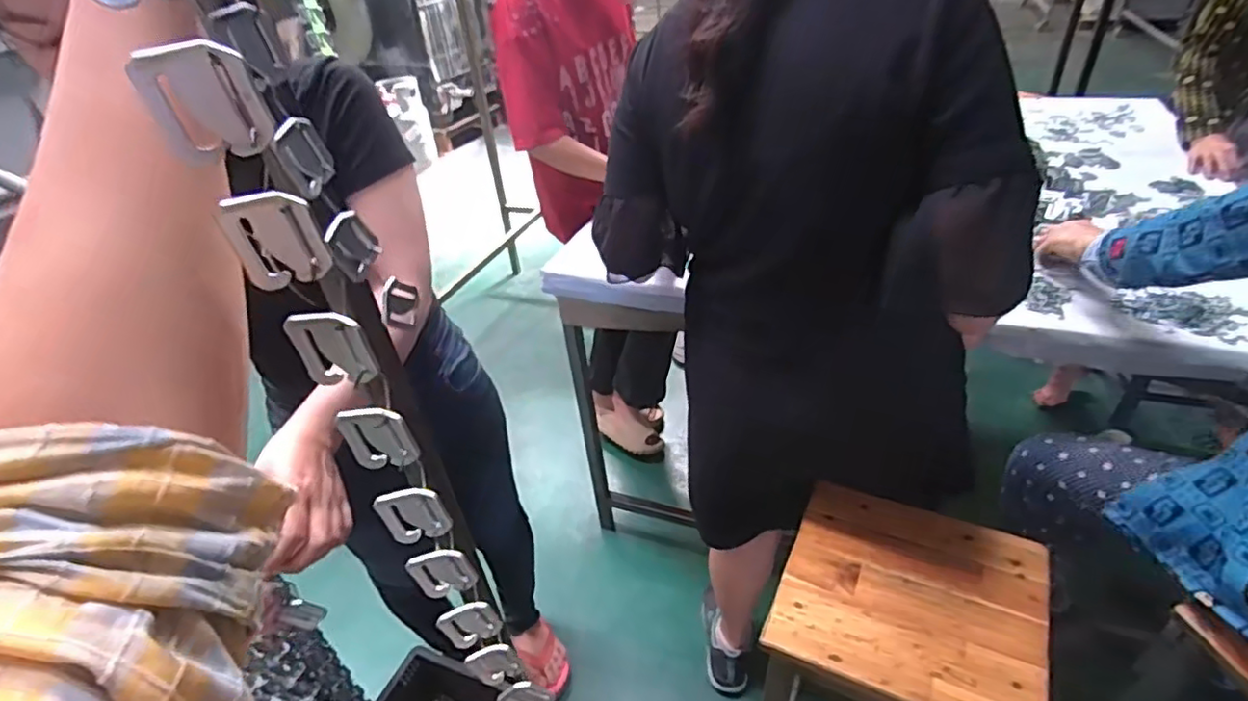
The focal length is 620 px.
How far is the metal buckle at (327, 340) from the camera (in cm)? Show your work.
Opposite edges: (285, 321), (378, 374)
Physical span ≈ 5.0 cm
Apparent span = √((378 − 285)² + (374 − 321)²) = 107 px
Distance from the camera = focal length × physical span ÷ apparent span = 620 × 5.0 ÷ 107 = 29.0 cm
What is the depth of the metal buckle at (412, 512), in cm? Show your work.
Opposite edges: (372, 504), (452, 525)
Physical span ≈ 4.7 cm
Apparent span = √((452 − 372)² + (525 − 504)²) = 83 px
Distance from the camera = focal length × physical span ÷ apparent span = 620 × 4.7 ÷ 83 = 35.1 cm
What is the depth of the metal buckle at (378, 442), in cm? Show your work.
Opposite edges: (337, 417), (418, 460)
Physical span ≈ 4.7 cm
Apparent span = √((418 − 337)² + (460 − 417)²) = 92 px
Distance from the camera = focal length × physical span ÷ apparent span = 620 × 4.7 ÷ 92 = 31.7 cm
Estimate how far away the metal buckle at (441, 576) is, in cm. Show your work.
Opposite edges: (416, 582), (470, 563)
Physical span ≈ 3.6 cm
Apparent span = √((470 − 416)² + (582 − 563)²) = 57 px
Distance from the camera = focal length × physical span ÷ apparent span = 620 × 3.6 ÷ 57 = 39.2 cm
